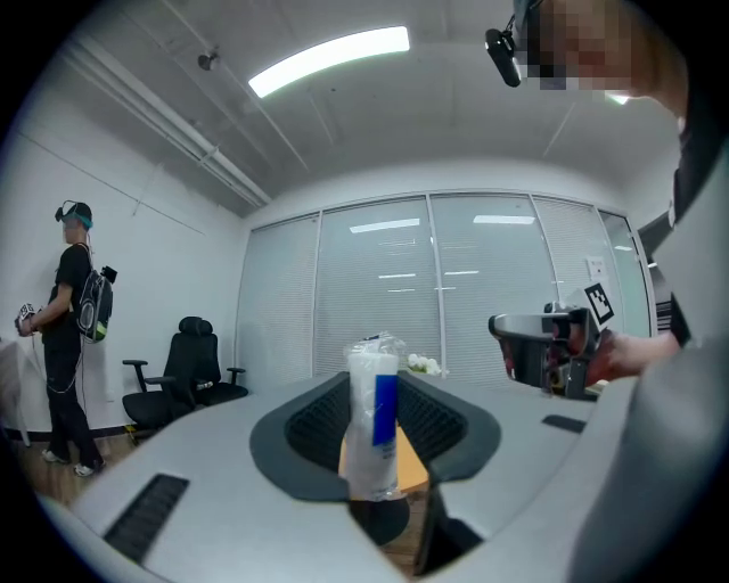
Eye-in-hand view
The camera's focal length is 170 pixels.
Q: I want to know how far the spot at [328, 342] is from the camera. Use m. Reply in plain English.
A: From the viewpoint of this photo, the spot at [328, 342] is 1.42 meters away.
Q: The spot at [429, 286] is how far from the camera? Use m. Reply in plain English.
A: The distance from the camera to the spot at [429, 286] is 1.30 meters.
Q: Tell me if the spot at [313, 180] is nearer to the camera than 4 meters.
A: Yes
Q: Quick one: the spot at [251, 248] or the spot at [334, 369], which is farther out from the camera? Reply in plain English.
A: Comparing how far the spot at [334, 369] and the spot at [251, 248] are from the camera, the farther is the spot at [251, 248].
Q: Distance of the spot at [393, 215] from camera < 0.9 meters?
A: No
Q: For the log: distance between the spot at [429, 163] and the spot at [313, 180]? Use m. Reply in plain English.
A: The 3D distance between the spot at [429, 163] and the spot at [313, 180] comes to 1.35 meters.
Q: What's the range from the camera to the spot at [429, 163]? Use m. Reply in plain English.
A: The spot at [429, 163] lies at roughly 1.52 meters from the camera.
Q: How far is the spot at [334, 369] away from the spot at [429, 286]? Use m. Reply in plain English.
A: The distance separating the spot at [334, 369] and the spot at [429, 286] is roughly 1.04 meters.
